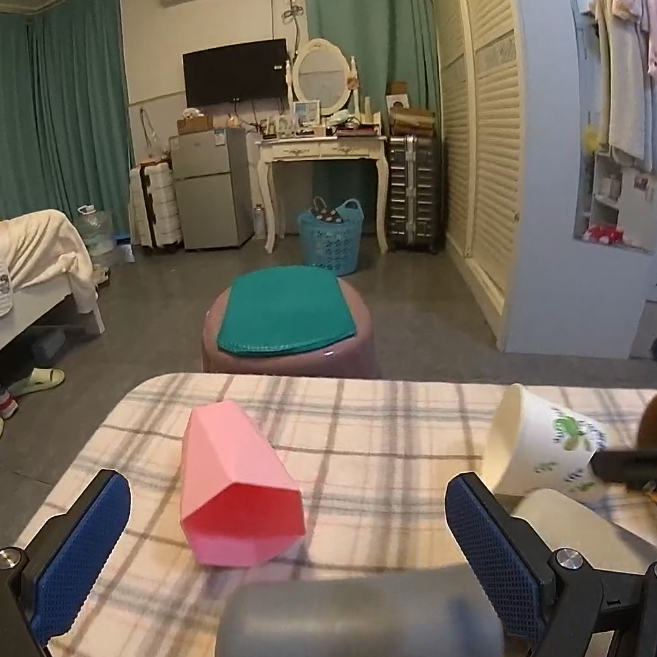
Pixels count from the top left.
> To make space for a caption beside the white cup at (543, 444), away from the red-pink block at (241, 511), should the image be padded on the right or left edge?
right
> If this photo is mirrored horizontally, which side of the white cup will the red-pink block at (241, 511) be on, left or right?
right
